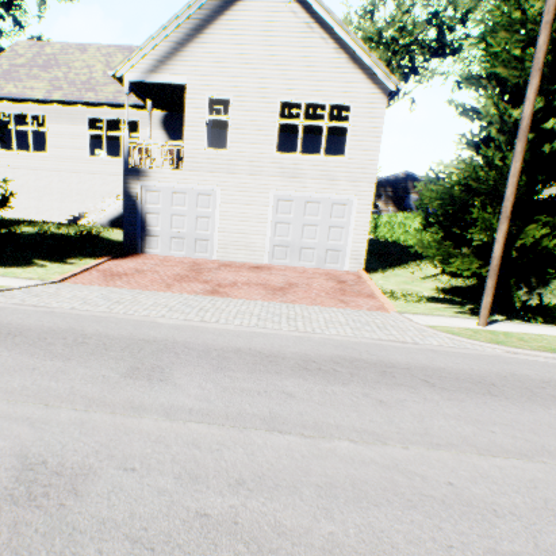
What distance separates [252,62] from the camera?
57.5 ft

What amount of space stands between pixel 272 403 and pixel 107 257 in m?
13.1

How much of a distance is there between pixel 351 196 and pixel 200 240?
20.8ft

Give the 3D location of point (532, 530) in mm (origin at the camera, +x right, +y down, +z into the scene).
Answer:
(2058, 2068, 3516)

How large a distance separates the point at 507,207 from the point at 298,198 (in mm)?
8651

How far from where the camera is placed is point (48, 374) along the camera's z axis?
18.4ft

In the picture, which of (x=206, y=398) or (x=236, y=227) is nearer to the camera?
(x=206, y=398)

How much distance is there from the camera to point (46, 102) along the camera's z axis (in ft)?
72.7

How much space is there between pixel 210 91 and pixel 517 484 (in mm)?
17051

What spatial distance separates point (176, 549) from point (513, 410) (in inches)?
202

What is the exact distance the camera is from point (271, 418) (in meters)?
5.02

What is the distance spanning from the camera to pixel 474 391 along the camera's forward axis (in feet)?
22.0

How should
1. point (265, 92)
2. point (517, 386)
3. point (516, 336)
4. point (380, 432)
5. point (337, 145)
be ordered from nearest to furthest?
point (380, 432), point (517, 386), point (516, 336), point (265, 92), point (337, 145)

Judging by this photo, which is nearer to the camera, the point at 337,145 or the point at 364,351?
the point at 364,351

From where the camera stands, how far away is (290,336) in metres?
8.87

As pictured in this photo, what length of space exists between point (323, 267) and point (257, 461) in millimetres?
14738

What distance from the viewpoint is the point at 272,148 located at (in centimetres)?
1788

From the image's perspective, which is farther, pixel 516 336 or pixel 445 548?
pixel 516 336

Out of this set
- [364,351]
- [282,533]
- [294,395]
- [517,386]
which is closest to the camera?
[282,533]

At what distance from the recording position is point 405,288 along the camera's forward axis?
16926 mm

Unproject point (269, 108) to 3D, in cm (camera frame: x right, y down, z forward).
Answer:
(-41, -646, 1771)

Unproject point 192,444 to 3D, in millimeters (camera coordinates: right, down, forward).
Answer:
(-881, 1714, 4226)

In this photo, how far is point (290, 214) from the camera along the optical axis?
18.2m
